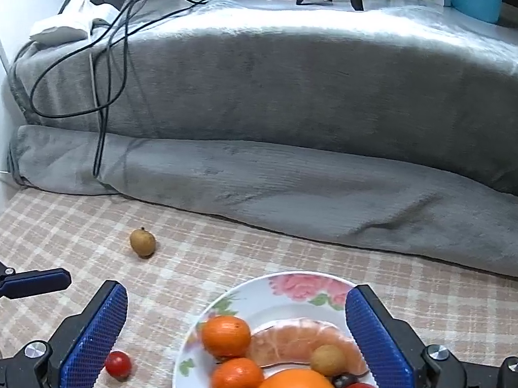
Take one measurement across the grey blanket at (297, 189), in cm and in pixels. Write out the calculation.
Actual span: about 8.8 cm
Opposite edges: (289, 234), (305, 148)
Span in the image = sqrt((305 - 289)^2 + (234 - 148)^2) = 87 px
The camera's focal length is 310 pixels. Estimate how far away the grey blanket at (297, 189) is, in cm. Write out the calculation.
Distance = focal length * actual span / span in the image = 310 * 8.8 / 87 = 31.4 cm
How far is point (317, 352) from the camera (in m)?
0.196
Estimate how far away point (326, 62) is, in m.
0.243
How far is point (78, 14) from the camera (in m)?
0.346
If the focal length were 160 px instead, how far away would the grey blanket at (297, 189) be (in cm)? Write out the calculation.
Distance = focal length * actual span / span in the image = 160 * 8.8 / 87 = 16.2 cm
